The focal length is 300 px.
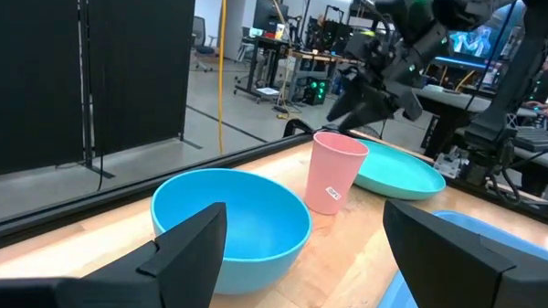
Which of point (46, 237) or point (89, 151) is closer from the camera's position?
point (46, 237)

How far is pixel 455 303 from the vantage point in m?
0.070

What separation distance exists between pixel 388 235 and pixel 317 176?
12.84 inches

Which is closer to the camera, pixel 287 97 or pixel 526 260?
pixel 526 260

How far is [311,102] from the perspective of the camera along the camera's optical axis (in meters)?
4.899

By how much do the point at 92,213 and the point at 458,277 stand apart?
1.211ft

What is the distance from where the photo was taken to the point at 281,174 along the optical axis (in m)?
0.551

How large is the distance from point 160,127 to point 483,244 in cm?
249.0

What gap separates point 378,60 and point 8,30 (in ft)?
5.786

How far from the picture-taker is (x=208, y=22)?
210.86 inches

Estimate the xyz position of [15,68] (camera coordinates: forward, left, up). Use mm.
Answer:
(1463, 1278, 425)

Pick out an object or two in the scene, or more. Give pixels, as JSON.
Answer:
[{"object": "bowl", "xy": [232, 223]}]

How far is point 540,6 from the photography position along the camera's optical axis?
20.73 inches

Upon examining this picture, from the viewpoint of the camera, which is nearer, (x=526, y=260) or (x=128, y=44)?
(x=526, y=260)

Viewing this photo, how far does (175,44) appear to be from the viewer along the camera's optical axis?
220.8cm

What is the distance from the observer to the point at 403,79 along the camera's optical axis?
17.13 inches

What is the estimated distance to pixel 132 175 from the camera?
2010mm

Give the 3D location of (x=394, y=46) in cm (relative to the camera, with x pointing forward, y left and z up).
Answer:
(43.5, -17.7, 15.9)
